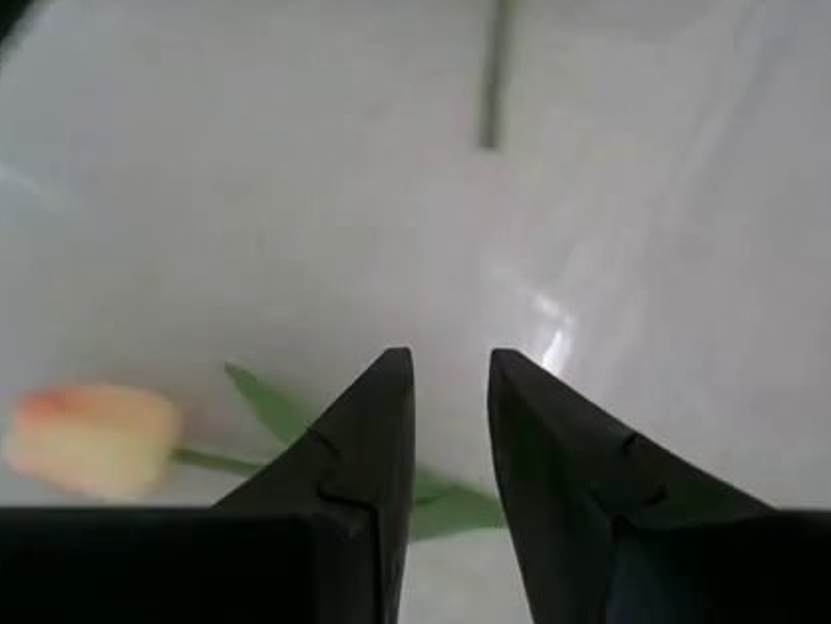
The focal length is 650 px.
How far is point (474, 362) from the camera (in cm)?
22.0
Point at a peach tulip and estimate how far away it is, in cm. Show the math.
Position in the image: (94, 434)
Opposite edges: (12, 417), (169, 454)
Apparent size = sqrt((169 - 12)^2 + (454 - 417)^2) = 161 px
Physical size: about 4.4 cm
Depth = focal length * physical size / apparent size = 650 * 4.4 / 161 = 17.8 cm
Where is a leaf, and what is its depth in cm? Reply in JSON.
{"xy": [285, 416], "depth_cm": 21.2}
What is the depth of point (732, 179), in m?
0.24
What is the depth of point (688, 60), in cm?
24.0
